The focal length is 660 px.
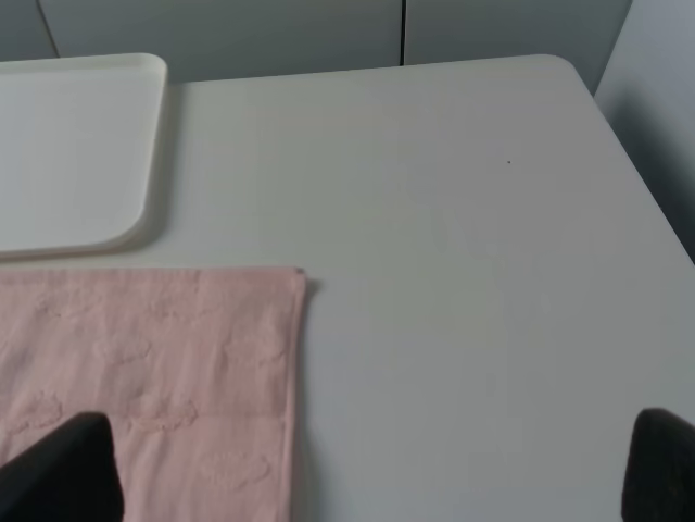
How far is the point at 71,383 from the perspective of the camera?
1.364ft

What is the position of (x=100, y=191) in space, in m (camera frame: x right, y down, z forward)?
(-0.202, -0.059, 0.542)

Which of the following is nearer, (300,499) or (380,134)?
(300,499)

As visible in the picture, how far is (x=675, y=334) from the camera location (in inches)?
17.51

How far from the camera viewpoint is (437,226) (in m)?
0.51

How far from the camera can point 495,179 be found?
21.39 inches

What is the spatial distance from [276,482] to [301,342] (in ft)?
0.31

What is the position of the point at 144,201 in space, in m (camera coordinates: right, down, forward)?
(-0.160, -0.049, 0.522)

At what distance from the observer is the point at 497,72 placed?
25.52 inches

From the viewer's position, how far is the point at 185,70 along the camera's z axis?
72.2 cm

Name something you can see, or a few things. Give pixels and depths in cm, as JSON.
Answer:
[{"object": "pink towel", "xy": [153, 381], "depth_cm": 41.6}]

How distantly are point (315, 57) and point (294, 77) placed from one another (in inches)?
3.23

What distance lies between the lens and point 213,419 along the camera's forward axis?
39.8cm

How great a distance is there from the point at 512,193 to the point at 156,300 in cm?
28.6

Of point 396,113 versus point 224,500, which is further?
point 396,113

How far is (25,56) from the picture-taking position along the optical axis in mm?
700

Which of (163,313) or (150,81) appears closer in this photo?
(163,313)

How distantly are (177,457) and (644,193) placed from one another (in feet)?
1.32
